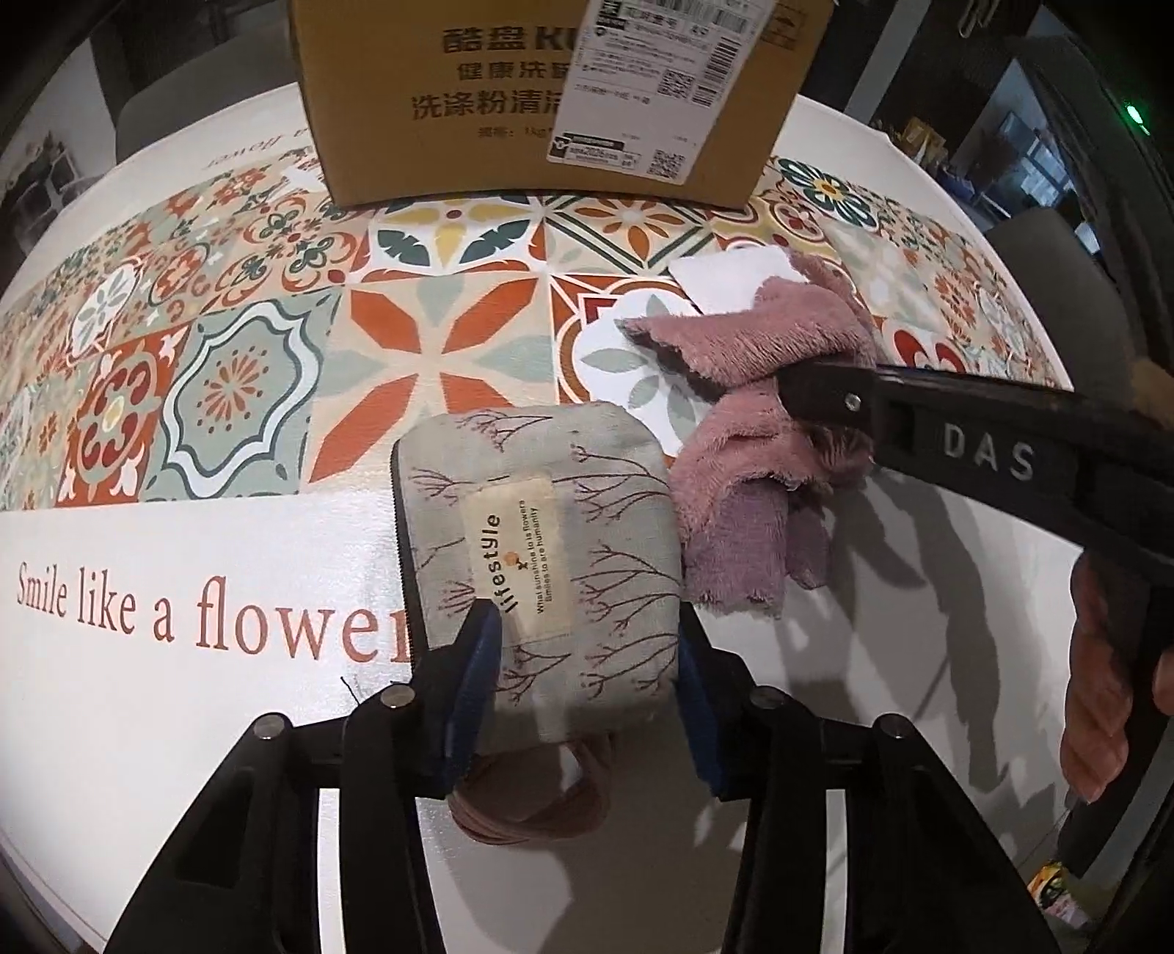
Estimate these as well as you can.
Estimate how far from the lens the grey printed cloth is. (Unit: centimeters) 11.4cm
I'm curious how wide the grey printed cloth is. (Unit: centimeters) 6.9cm
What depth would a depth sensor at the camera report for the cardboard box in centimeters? 14.8cm
